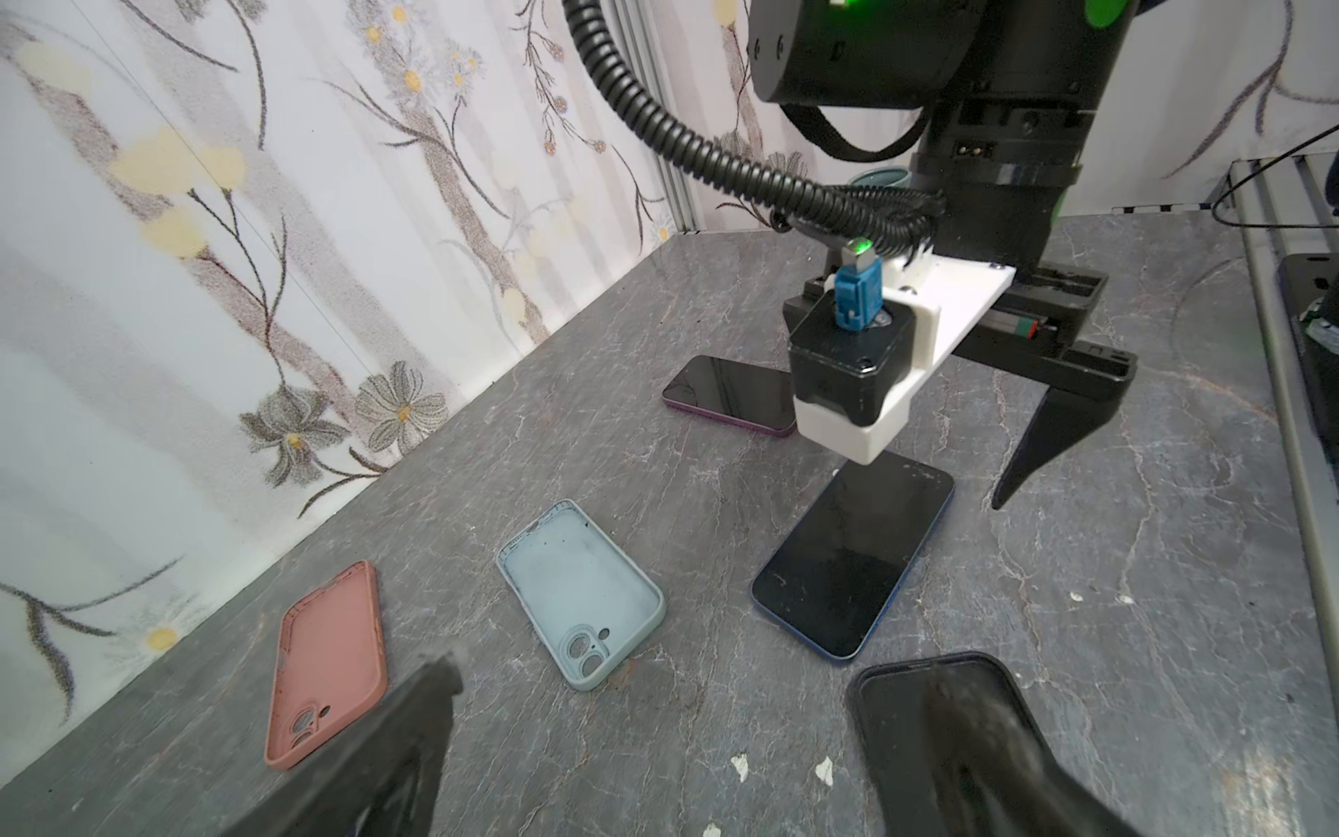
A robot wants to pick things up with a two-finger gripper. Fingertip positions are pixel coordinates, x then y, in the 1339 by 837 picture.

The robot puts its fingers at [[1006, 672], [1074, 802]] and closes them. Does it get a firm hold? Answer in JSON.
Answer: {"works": false, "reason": "finger_hits_object"}

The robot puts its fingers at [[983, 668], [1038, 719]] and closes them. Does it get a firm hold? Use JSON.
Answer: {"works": false, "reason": "too_narrow"}

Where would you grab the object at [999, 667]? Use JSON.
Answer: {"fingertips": [[981, 701], [1034, 675]]}

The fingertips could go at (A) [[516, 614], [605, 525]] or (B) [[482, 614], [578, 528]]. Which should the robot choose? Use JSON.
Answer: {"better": "A", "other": "off_balance"}

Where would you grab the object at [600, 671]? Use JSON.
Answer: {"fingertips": [[522, 628], [621, 536]]}

